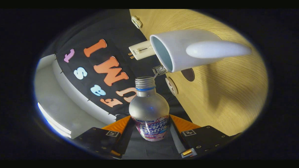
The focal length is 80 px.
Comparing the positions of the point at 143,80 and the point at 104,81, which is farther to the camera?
the point at 104,81

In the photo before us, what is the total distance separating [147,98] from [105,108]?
1309 mm

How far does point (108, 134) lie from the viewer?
0.061 meters

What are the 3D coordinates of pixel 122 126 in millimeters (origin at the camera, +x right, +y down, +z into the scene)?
(-37, 66, 93)

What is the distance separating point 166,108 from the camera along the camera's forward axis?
0.360 feet

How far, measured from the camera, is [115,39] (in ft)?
2.010

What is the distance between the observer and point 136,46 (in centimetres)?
40.5

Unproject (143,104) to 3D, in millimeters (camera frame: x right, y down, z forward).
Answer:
(-8, 32, 103)

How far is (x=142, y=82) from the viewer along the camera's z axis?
104 millimetres

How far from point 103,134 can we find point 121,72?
0.850 m

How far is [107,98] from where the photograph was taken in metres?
1.001

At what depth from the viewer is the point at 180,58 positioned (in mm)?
79

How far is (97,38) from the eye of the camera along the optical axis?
0.543 meters

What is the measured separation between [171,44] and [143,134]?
164mm

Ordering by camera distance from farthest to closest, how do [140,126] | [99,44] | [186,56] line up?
[99,44] > [140,126] > [186,56]

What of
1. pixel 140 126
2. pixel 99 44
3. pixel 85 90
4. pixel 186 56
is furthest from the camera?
pixel 85 90

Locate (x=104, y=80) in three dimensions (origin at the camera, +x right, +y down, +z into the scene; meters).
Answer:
(-0.520, -0.052, 0.843)

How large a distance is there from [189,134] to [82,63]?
3.375ft

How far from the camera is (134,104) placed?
0.109 meters

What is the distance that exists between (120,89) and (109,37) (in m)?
0.714

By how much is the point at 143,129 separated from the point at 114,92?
3.174 ft

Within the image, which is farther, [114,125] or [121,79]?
[121,79]

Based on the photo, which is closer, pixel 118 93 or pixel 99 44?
pixel 99 44
